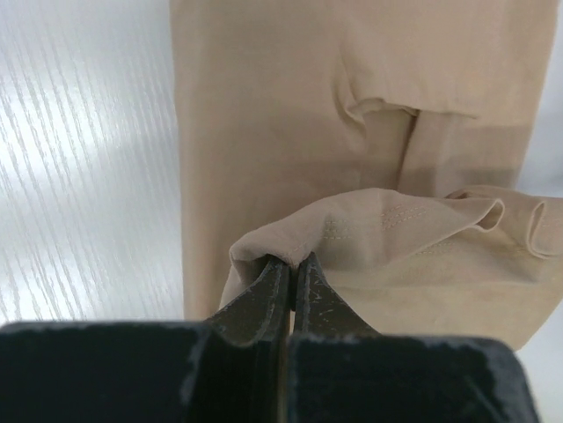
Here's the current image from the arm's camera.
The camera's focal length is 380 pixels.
### Is pixel x=272, y=333 nearer than 5.1 cm to the camera or not? Reply YES or NO.
NO

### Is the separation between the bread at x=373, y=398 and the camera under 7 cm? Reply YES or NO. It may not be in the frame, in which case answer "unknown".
unknown

### Say the depth of the flat cloth at x=295, y=106. It may not be in the frame, in which case answer "unknown".
20.9 cm

